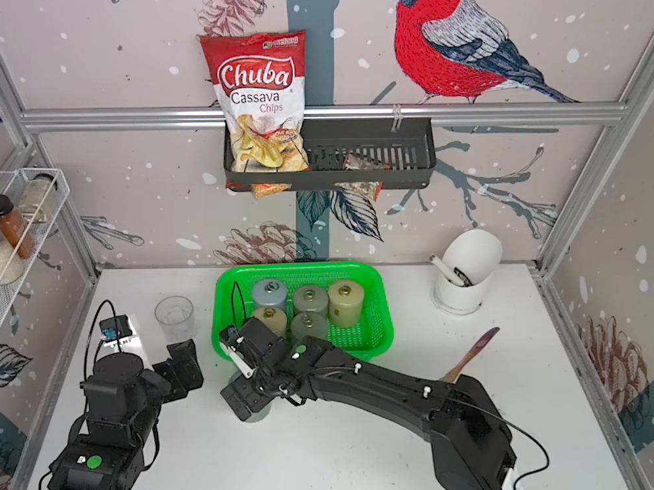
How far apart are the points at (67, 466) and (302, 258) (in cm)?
84.1
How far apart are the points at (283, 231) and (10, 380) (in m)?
0.685
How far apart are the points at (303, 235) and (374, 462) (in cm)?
58.9
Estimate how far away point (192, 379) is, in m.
0.692
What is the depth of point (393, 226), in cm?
121.4
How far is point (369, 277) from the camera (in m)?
1.093
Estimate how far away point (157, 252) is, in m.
1.234
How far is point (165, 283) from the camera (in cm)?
121.4
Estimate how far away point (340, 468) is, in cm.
89.0
